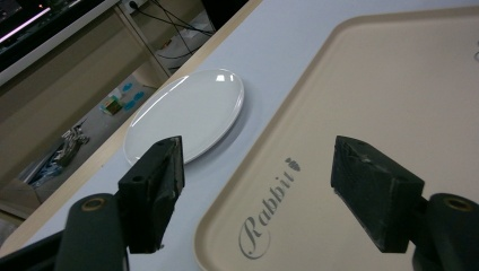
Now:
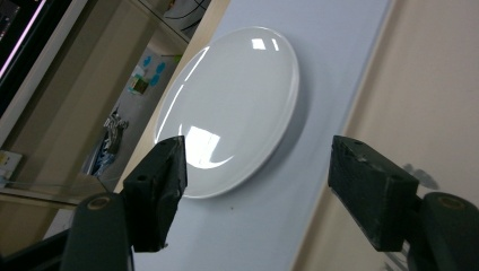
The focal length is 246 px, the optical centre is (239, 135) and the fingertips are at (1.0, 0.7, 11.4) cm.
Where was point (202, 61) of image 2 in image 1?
[181, 84]
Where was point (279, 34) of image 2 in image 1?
[235, 73]
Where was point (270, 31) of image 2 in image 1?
[230, 71]
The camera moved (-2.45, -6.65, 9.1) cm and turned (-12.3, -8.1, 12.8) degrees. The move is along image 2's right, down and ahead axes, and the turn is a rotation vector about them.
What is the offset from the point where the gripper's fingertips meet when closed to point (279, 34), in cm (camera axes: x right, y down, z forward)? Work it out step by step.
In image 1: (235, 73)
Lens distortion: small
Without the rotation = (235, 73) rotated by (12.3, 8.1, -12.8) degrees = (250, 11)
Shift in x = 250 - 279 = -29 px
Pixels from centre = 250 - 239 = 11 px
Depth = (focal length * move right - pixels from centre * move ahead) / shift = (246 * (-2.45) - 11 * 9.1) / (-29) = (-602.7 - 100.1) / (-29) = -702.8 / (-29) = 24.2 cm
Right of the camera = (x - centre x) * depth / focal length = (279 - 239) * 24.2 / 246 = 3.9 cm
Down from the camera = (y - centre y) * depth / focal length = (34 - 135) * 24.2 / 246 = -9.9 cm
From the fingertips = (right, down, depth) - fingertips = (3.9, -9.9, 24.2) - (1.0, 0.7, 11.4) = (2.9, -10.6, 12.8) cm
Between the fingers? no
